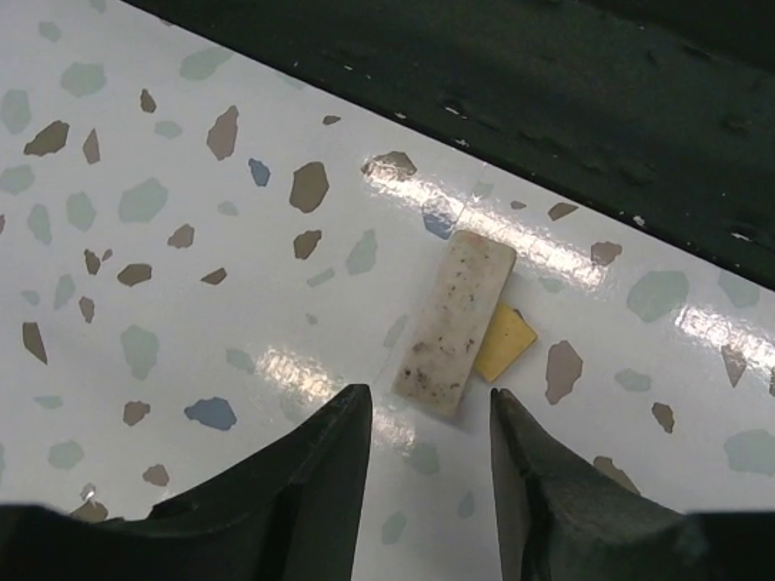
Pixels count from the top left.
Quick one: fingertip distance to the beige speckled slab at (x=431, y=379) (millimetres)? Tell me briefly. Measured at the fingertips, my distance to the beige speckled slab at (x=431, y=379) is 18 millimetres.
